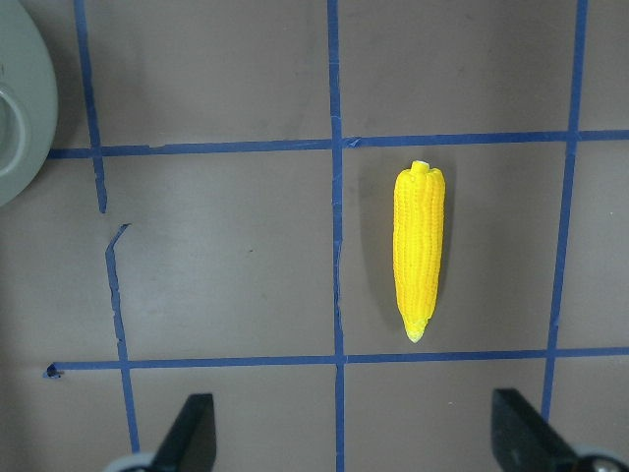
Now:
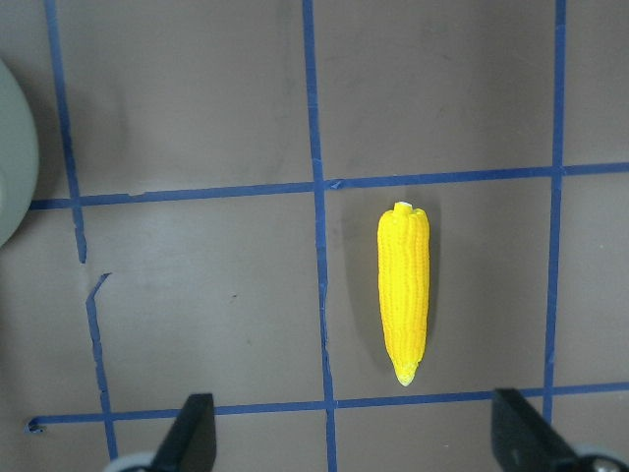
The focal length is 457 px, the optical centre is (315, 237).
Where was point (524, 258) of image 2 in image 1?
[535, 221]
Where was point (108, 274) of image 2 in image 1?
[128, 225]
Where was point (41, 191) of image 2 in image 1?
[61, 140]
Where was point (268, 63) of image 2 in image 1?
[291, 17]
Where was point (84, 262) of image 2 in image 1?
[104, 212]
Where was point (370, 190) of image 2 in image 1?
[387, 149]
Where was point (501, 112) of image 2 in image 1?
[521, 75]
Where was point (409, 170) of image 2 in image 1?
[427, 130]
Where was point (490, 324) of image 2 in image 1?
[499, 286]
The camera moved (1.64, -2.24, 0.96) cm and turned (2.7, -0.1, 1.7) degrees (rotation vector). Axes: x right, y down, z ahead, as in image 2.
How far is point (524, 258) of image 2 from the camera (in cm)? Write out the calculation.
Same point in image 1: (535, 221)
Lens distortion: small
Corrected for the turn = (535, 221) rotated by (-2.7, 0.1, -1.7) degrees = (536, 236)
Parallax in y = 236 - 258 = -22 px
Pixels from centre = 236 - 237 = -1 px
Depth = (focal length × move down - pixels from centre × move ahead) / parallax = (457 × (-2.24) - (-1) × 0.96) / (-22) = (-1023.68 - (-0.96)) / (-22) = -1022.72 / (-22) = 46.5 cm
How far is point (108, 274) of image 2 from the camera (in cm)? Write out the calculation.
Same point in image 1: (128, 225)
Lens distortion: small
Corrected for the turn = (128, 225) rotated by (-2.7, 0.1, -1.7) degrees = (129, 252)
Parallax in y = 252 - 274 = -22 px
Pixels from centre = 252 - 237 = 15 px
Depth = (focal length × move down - pixels from centre × move ahead) / parallax = (457 × (-2.24) - 15 × 0.96) / (-22) = (-1023.68 - 14.4) / (-22) = -1038.08 / (-22) = 47.2 cm
